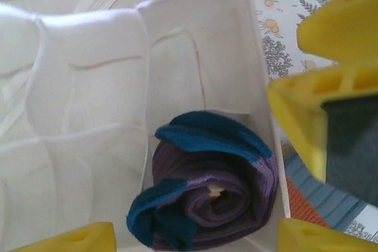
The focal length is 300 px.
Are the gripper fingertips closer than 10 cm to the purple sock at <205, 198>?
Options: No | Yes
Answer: Yes
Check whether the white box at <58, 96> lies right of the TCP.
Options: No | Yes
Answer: No
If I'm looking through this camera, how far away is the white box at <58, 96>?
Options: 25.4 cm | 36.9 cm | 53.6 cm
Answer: 25.4 cm
